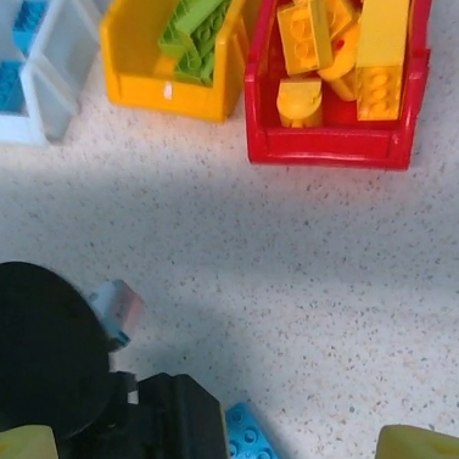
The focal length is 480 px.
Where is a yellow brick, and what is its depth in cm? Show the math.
Location: (307, 48)
Edge pixels: (300, 5), (311, 70)
Span in the image = sqrt((311 - 300)**2 + (70 - 5)**2) = 66 px
Physical span ~ 4.8 cm
Depth = focal length * physical span / span in the image = 480 * 4.8 / 66 = 34.9 cm
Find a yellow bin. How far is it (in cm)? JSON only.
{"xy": [139, 74], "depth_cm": 42.1}
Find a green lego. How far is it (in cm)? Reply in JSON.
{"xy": [169, 42], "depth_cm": 45.7}
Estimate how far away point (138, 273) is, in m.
0.41
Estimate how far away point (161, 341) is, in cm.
38.0
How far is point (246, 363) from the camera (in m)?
0.35
